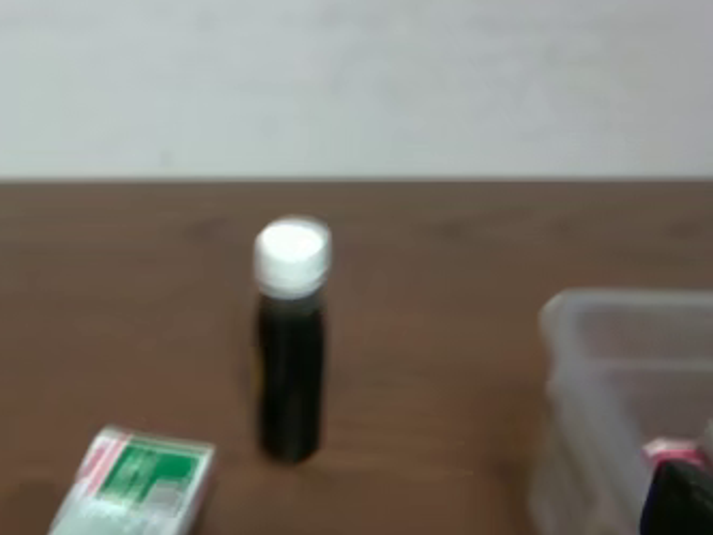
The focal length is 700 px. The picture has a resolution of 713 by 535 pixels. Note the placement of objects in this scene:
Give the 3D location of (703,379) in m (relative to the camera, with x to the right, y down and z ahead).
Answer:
(0.152, 0.049, 0.318)

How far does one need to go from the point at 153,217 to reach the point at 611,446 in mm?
415

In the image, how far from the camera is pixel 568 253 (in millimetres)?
550

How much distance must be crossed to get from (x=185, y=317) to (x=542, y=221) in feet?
1.041

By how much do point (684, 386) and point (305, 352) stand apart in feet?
0.551

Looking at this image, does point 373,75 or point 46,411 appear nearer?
point 46,411

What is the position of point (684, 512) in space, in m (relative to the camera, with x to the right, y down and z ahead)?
(0.040, 0.030, 0.089)

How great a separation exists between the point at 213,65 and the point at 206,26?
3.1 cm

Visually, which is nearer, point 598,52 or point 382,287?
point 382,287

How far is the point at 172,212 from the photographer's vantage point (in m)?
0.562

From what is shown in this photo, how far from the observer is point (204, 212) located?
566 millimetres

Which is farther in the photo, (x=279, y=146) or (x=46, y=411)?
(x=279, y=146)

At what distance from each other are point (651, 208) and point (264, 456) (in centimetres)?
45.4

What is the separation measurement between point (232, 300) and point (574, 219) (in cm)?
31.2

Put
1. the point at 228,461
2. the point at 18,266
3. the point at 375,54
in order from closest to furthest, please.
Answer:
the point at 228,461 → the point at 18,266 → the point at 375,54

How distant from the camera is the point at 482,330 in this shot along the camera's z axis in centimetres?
45.0

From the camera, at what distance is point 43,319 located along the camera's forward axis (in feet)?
1.384

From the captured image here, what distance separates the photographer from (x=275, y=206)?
1.915 feet

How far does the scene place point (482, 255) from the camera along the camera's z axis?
539 mm

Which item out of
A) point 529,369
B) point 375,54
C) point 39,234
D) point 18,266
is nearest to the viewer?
point 529,369

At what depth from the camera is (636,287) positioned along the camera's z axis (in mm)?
516

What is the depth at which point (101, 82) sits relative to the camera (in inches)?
21.91

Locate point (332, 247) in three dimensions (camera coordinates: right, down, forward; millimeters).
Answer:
(-19, -16, 531)
